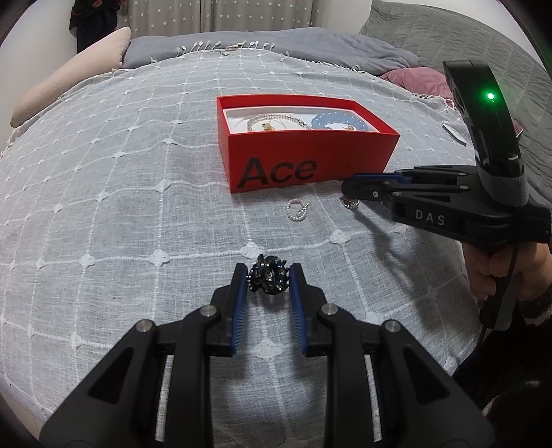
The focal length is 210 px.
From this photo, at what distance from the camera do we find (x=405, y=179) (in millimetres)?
156

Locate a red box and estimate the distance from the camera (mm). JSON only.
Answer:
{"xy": [311, 162], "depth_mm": 179}

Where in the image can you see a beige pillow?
(69, 79)

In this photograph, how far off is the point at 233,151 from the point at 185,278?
9.6 centimetres

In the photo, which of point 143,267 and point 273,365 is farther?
point 143,267

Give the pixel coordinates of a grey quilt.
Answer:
[449, 45]

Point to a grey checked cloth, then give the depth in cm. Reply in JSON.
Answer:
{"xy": [138, 207], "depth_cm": 16.3}

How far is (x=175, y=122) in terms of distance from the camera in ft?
0.841

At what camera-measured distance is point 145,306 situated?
0.116 m

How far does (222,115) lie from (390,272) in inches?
7.43

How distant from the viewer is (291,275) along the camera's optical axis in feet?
0.364

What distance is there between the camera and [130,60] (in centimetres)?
53.2

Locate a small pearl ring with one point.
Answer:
(297,209)

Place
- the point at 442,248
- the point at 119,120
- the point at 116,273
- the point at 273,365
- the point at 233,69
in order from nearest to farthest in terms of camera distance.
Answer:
1. the point at 273,365
2. the point at 116,273
3. the point at 442,248
4. the point at 119,120
5. the point at 233,69

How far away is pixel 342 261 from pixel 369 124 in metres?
0.172

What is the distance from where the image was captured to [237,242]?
0.504ft

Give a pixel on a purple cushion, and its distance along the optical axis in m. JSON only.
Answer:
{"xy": [417, 78], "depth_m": 0.600}

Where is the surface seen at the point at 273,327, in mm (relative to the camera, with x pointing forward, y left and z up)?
(117, -4, -67)

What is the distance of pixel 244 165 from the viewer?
162 millimetres

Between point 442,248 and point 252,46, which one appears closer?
point 442,248

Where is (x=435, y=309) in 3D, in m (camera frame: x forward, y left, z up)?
(0.121, -0.139, -0.076)

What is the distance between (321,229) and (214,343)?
12.6 cm

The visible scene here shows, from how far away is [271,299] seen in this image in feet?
0.426
